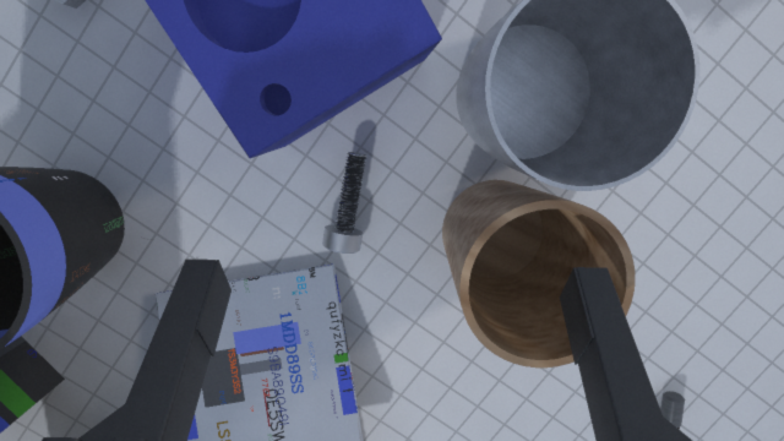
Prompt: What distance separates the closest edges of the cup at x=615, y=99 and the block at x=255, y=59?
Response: approximately 12 millimeters

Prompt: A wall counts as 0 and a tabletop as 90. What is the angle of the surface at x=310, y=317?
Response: approximately 77°

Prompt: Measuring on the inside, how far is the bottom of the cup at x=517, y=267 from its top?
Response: approximately 65 millimeters

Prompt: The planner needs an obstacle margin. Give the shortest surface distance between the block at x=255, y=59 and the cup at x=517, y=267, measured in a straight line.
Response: approximately 49 millimeters

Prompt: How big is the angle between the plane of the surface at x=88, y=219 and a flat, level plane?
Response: approximately 83°

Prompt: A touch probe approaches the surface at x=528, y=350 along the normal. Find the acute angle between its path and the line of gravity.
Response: approximately 88°

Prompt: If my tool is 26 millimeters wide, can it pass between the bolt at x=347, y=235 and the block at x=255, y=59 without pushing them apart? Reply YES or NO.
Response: NO

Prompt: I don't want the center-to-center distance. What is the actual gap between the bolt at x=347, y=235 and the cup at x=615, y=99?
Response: approximately 38 millimeters

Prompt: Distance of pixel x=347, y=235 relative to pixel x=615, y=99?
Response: approximately 106 millimeters

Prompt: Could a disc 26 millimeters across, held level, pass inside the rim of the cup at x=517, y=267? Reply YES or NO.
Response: YES

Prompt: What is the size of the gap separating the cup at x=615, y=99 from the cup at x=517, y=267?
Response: approximately 3 millimeters

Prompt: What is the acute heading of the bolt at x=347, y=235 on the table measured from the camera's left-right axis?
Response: approximately 79°

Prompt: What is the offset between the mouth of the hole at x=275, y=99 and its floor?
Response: approximately 6 millimeters

